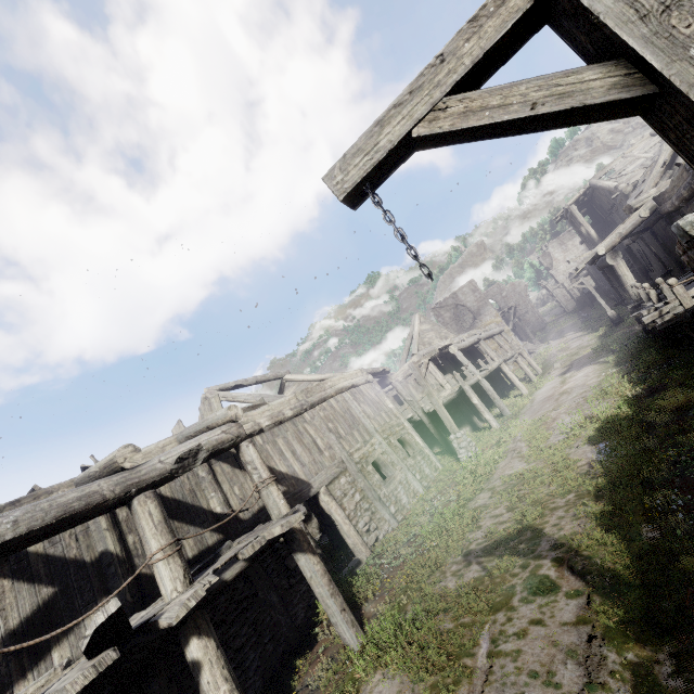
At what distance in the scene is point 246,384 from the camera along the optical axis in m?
18.0

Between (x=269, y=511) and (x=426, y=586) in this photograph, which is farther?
(x=269, y=511)

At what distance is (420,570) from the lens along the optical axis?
288 inches

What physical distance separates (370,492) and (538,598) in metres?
7.65

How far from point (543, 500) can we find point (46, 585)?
9.60 m

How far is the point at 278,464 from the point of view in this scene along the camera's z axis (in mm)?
10641

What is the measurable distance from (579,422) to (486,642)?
741 cm

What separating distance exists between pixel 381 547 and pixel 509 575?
18.0 feet

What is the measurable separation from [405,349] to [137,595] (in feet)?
73.4

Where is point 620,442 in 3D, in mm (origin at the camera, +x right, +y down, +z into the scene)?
(6069, 2127, 7691)

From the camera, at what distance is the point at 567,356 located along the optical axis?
27.6 meters

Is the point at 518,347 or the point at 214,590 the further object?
the point at 518,347

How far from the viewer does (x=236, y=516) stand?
8852 millimetres

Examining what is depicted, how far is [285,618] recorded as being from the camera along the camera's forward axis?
315 inches

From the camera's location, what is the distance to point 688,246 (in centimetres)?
641

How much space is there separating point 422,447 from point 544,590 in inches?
444

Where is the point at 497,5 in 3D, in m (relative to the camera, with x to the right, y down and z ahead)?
(0.67, -1.52, 1.54)

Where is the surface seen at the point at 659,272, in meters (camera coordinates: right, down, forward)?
(16.65, -3.95, 18.47)

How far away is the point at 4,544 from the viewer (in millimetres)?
4543

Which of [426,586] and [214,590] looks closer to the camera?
[214,590]

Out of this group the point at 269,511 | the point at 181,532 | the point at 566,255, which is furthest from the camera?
the point at 566,255

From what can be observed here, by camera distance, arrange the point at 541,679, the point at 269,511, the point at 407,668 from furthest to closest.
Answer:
the point at 269,511
the point at 407,668
the point at 541,679

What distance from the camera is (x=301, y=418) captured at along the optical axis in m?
12.6
